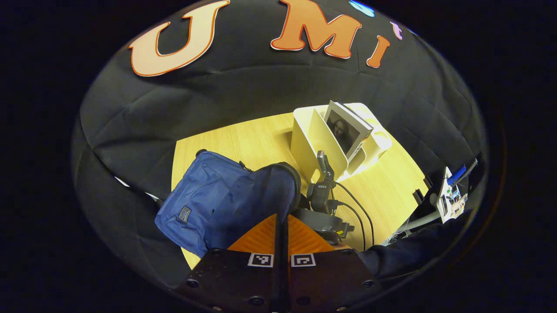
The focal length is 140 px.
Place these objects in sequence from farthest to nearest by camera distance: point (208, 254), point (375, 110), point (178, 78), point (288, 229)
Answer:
point (375, 110), point (178, 78), point (288, 229), point (208, 254)

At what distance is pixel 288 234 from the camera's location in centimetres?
9.8

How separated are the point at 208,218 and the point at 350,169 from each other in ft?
1.59

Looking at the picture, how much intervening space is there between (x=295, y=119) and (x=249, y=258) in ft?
1.34

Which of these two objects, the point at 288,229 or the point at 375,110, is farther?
the point at 375,110

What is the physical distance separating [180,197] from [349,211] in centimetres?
51.8

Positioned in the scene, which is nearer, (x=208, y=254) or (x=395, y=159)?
(x=208, y=254)

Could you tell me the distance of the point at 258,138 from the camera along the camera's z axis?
0.58 metres

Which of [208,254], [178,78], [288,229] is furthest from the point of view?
[178,78]

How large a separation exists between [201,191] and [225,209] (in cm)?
8.7

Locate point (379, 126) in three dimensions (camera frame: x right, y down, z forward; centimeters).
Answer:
(41.0, -15.3, 43.8)

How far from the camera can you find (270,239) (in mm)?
90

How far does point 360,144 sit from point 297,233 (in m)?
0.34

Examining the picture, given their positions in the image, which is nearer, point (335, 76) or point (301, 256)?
point (301, 256)

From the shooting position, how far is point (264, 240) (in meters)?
0.09

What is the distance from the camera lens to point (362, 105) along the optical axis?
0.49 meters

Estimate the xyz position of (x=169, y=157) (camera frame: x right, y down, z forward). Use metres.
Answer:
(-0.541, -0.012, 0.549)

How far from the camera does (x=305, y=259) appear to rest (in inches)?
2.41

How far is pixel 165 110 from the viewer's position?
1.182 ft

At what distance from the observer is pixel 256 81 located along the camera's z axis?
0.42 meters

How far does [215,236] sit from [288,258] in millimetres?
274

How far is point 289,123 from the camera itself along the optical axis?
647mm

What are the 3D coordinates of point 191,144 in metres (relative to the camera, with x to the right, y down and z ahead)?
(-0.390, -0.078, 0.541)
